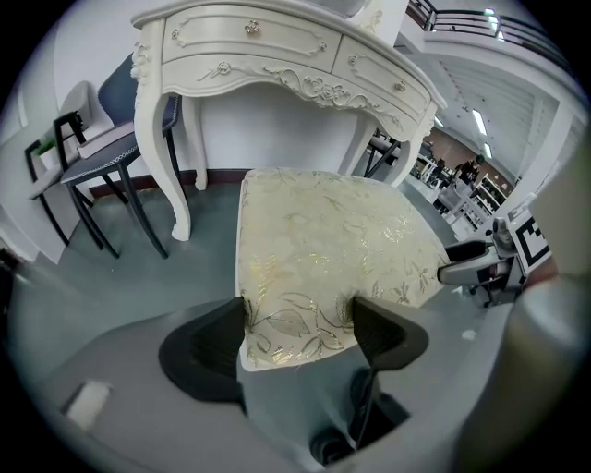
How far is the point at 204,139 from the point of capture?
56.8 centimetres

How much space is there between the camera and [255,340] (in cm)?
6.9

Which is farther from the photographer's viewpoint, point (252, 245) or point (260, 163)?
point (260, 163)

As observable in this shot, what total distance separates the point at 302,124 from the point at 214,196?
0.63 metres

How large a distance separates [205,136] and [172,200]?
430mm

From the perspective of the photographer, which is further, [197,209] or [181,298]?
[197,209]

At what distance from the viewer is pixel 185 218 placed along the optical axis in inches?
17.89

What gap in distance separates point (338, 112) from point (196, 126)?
726mm

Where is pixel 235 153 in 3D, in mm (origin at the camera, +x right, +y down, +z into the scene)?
(-346, -456, 686)

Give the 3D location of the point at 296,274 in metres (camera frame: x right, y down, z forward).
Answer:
(0.000, 0.026, 0.089)

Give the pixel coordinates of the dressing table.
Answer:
(277, 55)

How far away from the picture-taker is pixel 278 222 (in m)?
0.11

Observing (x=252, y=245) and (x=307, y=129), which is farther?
(x=307, y=129)

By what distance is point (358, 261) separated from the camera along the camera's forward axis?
0.326ft

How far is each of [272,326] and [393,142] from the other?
112.9 centimetres

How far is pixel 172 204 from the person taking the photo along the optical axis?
39.4cm

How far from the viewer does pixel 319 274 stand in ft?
0.29

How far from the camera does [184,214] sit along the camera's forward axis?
44.4cm
